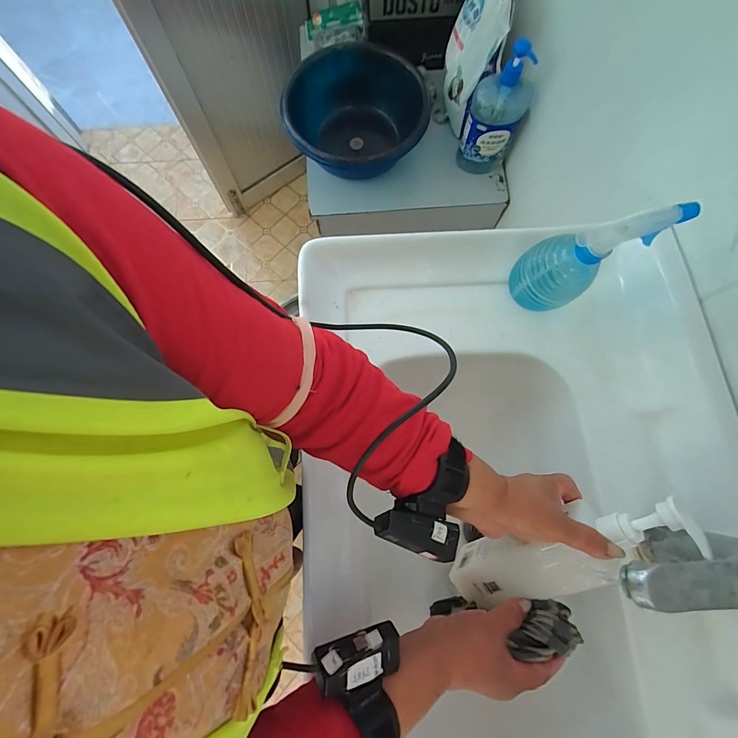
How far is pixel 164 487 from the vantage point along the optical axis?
14.2 cm

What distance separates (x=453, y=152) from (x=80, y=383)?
3.434ft

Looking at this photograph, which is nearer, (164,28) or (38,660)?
(38,660)

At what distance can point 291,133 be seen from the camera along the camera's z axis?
0.80m

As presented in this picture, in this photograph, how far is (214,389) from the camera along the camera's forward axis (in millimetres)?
180

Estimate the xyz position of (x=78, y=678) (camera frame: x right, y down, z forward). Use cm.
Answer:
(-9.3, 9.9, 11.2)

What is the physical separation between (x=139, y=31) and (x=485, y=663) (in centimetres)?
138.5

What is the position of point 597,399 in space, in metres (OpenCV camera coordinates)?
(0.293, 0.039, 0.450)

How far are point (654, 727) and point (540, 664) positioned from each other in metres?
0.16

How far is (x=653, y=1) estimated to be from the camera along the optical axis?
0.48 metres

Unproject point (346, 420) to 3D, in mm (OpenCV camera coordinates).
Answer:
(-17, 40, 277)

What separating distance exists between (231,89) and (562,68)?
35.52 inches

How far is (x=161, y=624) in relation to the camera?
0.14 meters

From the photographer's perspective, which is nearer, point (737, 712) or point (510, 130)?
point (737, 712)

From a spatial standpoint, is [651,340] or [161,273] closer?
[161,273]

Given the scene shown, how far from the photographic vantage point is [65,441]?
11.0 centimetres

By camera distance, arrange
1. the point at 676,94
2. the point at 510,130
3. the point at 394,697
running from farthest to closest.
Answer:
the point at 510,130 → the point at 676,94 → the point at 394,697

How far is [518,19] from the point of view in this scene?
0.87 metres

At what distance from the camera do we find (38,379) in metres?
0.11

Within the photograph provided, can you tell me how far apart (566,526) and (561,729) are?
26.1 cm

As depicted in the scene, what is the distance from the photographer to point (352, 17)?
3.115 ft

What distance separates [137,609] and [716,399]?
1.789 feet

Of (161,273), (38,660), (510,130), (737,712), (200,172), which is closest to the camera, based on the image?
(38,660)
